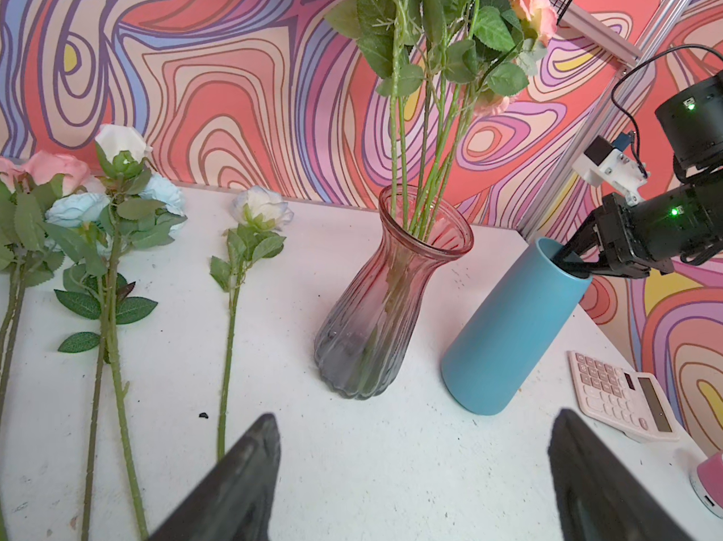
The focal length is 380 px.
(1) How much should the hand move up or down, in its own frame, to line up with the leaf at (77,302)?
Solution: down 14 cm
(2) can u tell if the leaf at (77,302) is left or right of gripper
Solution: left
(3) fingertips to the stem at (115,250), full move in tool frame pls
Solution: left 32 cm, then down 12 cm, then forward 29 cm
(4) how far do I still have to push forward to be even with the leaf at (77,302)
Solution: 23 cm
